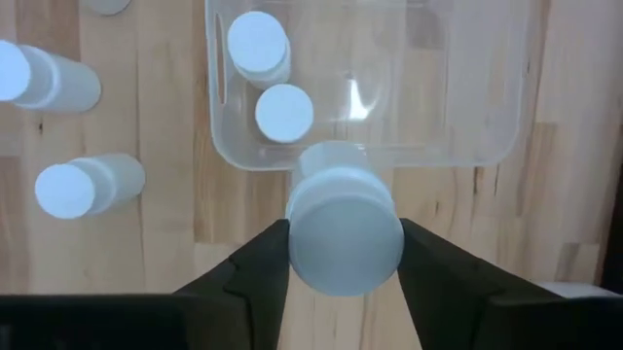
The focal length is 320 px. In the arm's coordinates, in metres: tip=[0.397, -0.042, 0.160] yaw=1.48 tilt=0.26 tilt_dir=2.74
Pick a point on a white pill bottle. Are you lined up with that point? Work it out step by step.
White pill bottle: pixel (347, 242)
Spot straight below the gripper: (342, 232)
Gap right in the image ≈ -0.001 m
Gap up in the image ≈ 0.002 m
Image right, in the arm's axes = (cos(yaw), sin(yaw)) = (cos(1.48), sin(1.48)) = (0.091, 0.996)
Image up, in the arm's axes = (-sin(yaw), cos(yaw)) = (-0.996, 0.091)
Move = gap right * image right + gap up * image up = -0.001 * (0.091, 0.996) + 0.002 * (-0.996, 0.091) = (-0.002, -0.001) m
New position = tip + move = (0.397, -0.042) + (-0.002, -0.001) = (0.395, -0.043) m
Distance to move = sqrt((-0.002)^2 + (-0.001)^2) = 0.002 m
Lined up (within 0.02 m)? 0.002 < 0.02, so yes
